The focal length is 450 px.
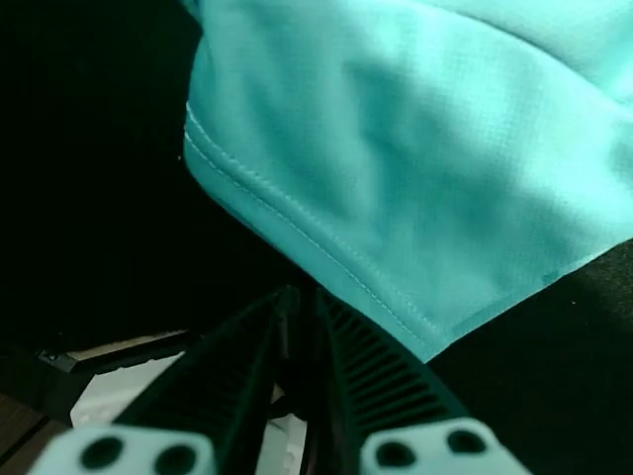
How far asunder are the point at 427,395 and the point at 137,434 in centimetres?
5.4

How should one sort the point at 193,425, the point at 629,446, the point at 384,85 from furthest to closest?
1. the point at 629,446
2. the point at 384,85
3. the point at 193,425

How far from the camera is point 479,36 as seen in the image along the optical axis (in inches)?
4.69

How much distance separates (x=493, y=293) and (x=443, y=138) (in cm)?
6.2

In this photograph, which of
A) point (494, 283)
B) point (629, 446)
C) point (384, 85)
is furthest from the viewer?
point (629, 446)

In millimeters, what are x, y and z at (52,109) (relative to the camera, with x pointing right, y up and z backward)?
(-84, 39, -146)

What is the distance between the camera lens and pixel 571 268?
0.496ft

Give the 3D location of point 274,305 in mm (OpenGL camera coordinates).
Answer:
(-10, -20, -124)

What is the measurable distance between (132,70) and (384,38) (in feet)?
0.249

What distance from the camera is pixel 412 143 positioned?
0.137 meters

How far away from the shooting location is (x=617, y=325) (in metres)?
0.166

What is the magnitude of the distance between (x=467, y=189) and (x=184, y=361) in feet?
0.321

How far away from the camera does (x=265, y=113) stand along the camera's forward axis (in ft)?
0.446

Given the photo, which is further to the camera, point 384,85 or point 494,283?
point 494,283

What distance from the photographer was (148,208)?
0.163 meters

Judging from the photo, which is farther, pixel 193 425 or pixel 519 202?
pixel 519 202

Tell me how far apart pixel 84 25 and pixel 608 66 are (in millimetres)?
147

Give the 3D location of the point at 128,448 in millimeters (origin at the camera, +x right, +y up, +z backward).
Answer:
(-30, -35, -73)

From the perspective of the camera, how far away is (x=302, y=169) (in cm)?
14.4

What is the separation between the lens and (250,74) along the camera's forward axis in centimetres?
13.0

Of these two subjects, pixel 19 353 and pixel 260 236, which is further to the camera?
pixel 19 353

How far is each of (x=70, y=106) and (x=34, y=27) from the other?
2.4cm

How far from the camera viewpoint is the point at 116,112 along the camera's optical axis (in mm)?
145
